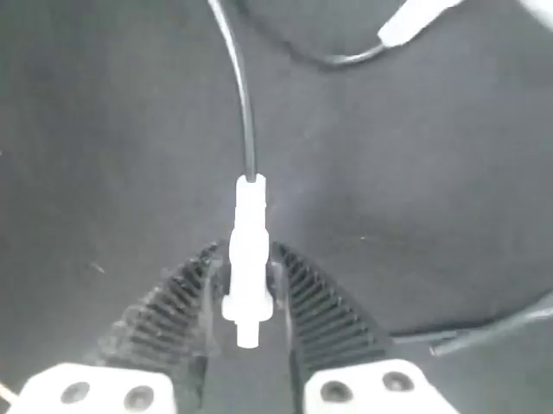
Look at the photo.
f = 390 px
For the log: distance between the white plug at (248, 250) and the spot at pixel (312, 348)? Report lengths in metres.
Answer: 0.039 metres
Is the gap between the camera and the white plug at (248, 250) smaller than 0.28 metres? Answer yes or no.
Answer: yes
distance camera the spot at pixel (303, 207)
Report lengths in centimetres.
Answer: 16.1 centimetres
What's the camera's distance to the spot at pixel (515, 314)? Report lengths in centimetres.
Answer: 18.2 centimetres
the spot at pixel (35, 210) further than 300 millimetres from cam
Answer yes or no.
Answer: no
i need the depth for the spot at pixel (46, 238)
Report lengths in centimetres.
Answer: 16.4 centimetres
